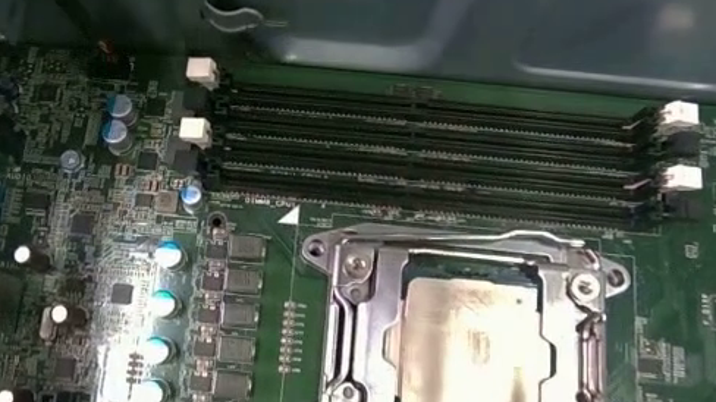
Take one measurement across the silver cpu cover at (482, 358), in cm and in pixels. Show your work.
True size ≈ 8.3 cm
Edge pixels: (325, 351), (605, 364)
Size in pixels = √((605 − 325)² + (364 − 351)²) = 280 px
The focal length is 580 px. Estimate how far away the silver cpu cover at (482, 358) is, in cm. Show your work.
Depth = focal length × true size ÷ size in pixels = 580 × 8.3 ÷ 280 = 17.2 cm
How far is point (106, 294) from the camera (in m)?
0.181
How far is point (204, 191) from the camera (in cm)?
18.6
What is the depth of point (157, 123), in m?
0.192
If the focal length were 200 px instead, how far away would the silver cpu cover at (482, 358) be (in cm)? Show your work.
Depth = focal length × true size ÷ size in pixels = 200 × 8.3 ÷ 280 = 5.9 cm
